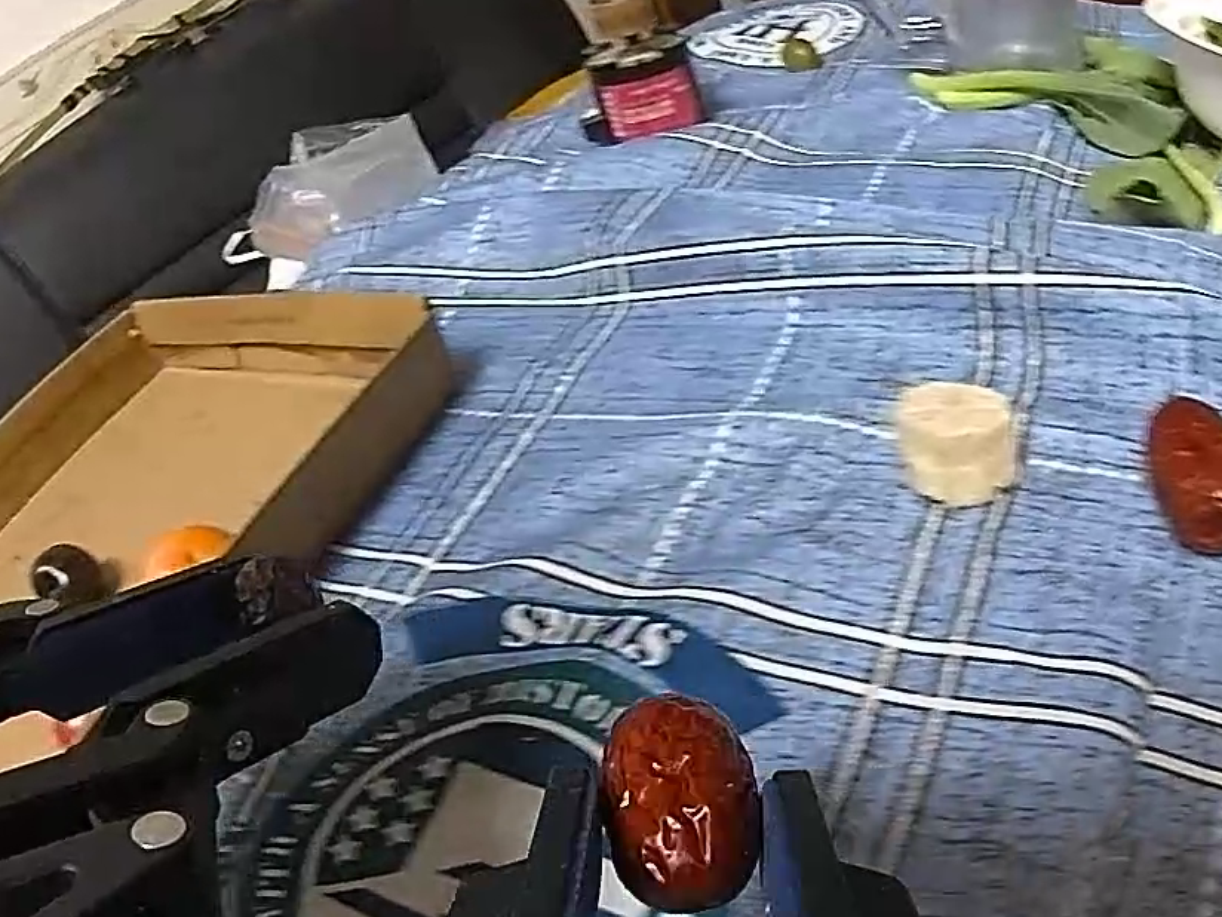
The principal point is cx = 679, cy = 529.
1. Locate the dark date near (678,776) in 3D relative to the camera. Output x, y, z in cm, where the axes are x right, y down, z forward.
(0.1, 2.8, 11.4)
